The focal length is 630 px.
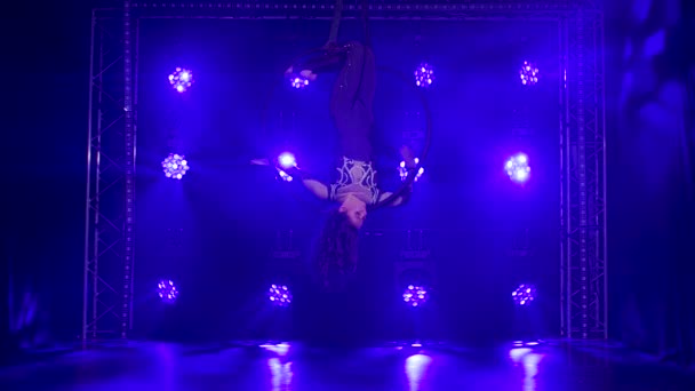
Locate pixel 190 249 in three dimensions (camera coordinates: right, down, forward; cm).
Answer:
(-184, 64, 741)

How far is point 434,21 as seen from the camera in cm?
749

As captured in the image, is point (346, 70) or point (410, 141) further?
point (410, 141)

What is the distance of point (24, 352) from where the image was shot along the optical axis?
253 inches

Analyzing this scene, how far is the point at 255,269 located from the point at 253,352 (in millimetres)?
1132

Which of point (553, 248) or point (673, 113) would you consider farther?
point (553, 248)

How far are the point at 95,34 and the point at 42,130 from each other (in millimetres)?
1372

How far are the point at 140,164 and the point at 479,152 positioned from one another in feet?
13.2

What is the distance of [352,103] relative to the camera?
490 cm

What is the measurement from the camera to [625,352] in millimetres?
6527

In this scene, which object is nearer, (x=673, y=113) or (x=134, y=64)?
(x=673, y=113)

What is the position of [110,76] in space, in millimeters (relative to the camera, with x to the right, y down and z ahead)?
(-2814, -1417, 7504)

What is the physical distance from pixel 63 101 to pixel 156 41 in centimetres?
126

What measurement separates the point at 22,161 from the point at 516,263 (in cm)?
553

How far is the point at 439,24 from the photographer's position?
24.6 ft

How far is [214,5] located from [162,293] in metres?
3.39

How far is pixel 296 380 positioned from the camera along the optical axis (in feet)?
17.1

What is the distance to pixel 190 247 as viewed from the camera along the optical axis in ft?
24.3

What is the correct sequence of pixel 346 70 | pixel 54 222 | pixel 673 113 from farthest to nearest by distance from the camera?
pixel 54 222, pixel 673 113, pixel 346 70

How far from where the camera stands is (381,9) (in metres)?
7.26

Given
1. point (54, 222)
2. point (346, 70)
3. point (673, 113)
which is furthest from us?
point (54, 222)

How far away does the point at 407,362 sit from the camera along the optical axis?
6.02 m

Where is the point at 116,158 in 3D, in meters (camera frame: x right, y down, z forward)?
(-2.76, -0.44, 7.54)
